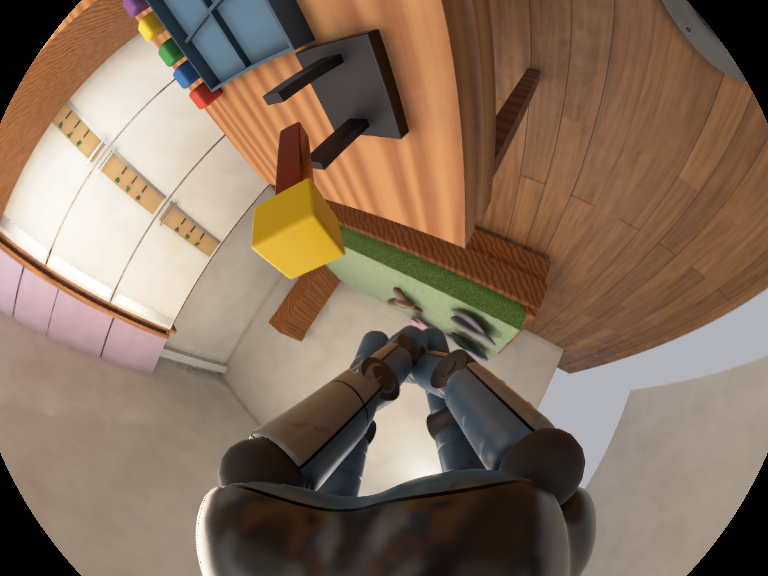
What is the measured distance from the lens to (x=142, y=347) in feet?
5.74

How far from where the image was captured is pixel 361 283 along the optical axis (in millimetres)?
2570

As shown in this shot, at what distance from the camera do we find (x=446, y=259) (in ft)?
4.70

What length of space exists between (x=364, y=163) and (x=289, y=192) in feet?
0.84

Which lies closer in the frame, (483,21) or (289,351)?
(483,21)

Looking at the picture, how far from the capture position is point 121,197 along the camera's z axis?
1.12 metres

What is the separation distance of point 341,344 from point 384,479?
5.514 ft

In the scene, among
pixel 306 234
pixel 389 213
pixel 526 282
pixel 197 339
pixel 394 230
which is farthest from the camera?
pixel 197 339

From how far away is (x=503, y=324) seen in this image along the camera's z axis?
4.205 ft

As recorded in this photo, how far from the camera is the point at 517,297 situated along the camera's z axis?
4.023 ft

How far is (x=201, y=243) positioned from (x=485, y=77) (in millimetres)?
2592

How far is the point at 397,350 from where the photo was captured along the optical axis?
10.2 cm

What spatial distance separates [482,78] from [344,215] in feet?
5.62

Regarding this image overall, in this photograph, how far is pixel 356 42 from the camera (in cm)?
13.8

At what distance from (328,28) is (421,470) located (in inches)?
116.97

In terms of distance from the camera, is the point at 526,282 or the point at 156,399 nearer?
the point at 526,282

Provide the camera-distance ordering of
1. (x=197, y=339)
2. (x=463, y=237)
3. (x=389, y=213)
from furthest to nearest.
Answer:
(x=197, y=339)
(x=389, y=213)
(x=463, y=237)

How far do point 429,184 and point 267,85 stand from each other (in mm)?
281

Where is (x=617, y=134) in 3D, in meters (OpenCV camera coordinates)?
(0.819, -0.539, 0.488)

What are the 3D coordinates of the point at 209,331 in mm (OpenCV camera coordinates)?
(-2450, 611, 2915)

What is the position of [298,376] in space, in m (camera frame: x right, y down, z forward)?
(-1.086, 1.124, 2.942)

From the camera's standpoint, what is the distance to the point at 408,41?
0.13 m
